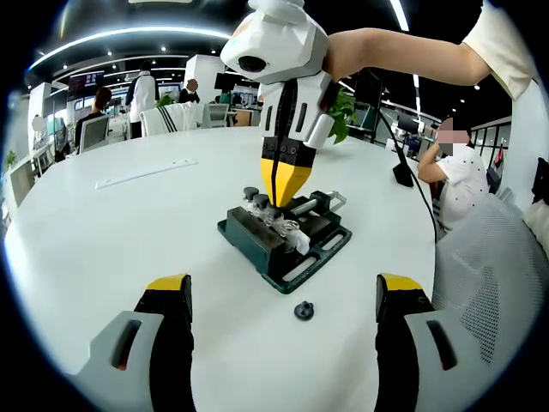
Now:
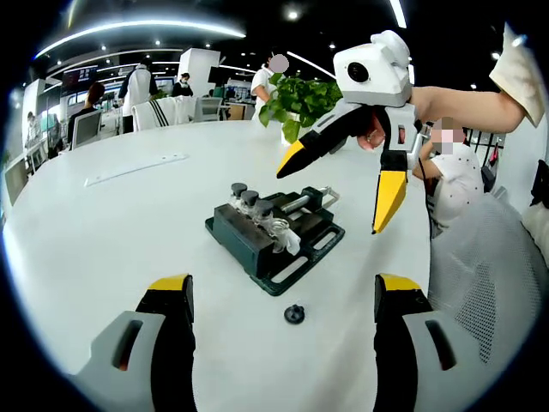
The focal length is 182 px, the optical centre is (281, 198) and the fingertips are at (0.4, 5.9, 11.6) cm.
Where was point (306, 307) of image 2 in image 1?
[316, 305]
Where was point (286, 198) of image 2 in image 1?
[295, 202]
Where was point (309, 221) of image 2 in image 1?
[318, 223]
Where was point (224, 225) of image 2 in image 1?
[237, 226]
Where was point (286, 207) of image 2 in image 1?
[295, 210]
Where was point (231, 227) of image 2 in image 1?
[243, 229]
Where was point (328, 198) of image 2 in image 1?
[335, 202]
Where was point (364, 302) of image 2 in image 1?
[370, 301]
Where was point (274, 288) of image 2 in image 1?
[285, 286]
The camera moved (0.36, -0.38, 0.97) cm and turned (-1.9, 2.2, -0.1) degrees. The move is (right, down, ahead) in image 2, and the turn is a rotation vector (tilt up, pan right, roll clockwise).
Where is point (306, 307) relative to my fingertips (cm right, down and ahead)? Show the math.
Match in image 1: (316, 305)
Lens distortion: noticeable, but triangulation still works here
Without the rotation = (316, 305) rotated by (1.9, -2.2, 0.1) degrees = (308, 296)
Disparity in y = 296 - 307 = -11 px
Pixels from centre = 296 - 198 = 98 px
Depth = (focal length * move down - pixels from centre * move ahead) / disparity = (182 * (-0.38) - 98 * 0.97) / (-11) = (-69.16 - 95.06) / (-11) = -164.22 / (-11) = 14.9 cm
Right of the camera ≈ 2.4 cm
Down from the camera ≈ 10.4 cm
From the fingertips = (right, down, depth) - fingertips = (2.4, 10.4, 14.9) - (0.4, 5.9, 11.6) = (2.0, 4.5, 3.3) cm
Between the fingers? no
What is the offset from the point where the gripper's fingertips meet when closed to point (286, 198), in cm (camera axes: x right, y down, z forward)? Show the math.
Match in image 1: (295, 202)
Lens distortion: small
Without the rotation = (295, 202) rotated by (1.9, -2.2, 0.1) degrees = (288, 196)
Disparity in x = 288 - 286 = 2 px, too small to triangulate
Estimated depth ≈ 27.4 cm
Right of the camera = (x - centre x) * depth / focal length = (286 - 281) * 27.4 / 182 = 0.8 cm
Down from the camera = (y - centre y) * depth / focal length = (198 - 198) * 27.4 / 182 = 0.0 cm
From the fingertips = (right, down, depth) - fingertips = (0.8, 0.0, 27.4) - (0.4, 5.9, 11.6) = (0.4, -5.9, 15.8) cm
Between the fingers? no
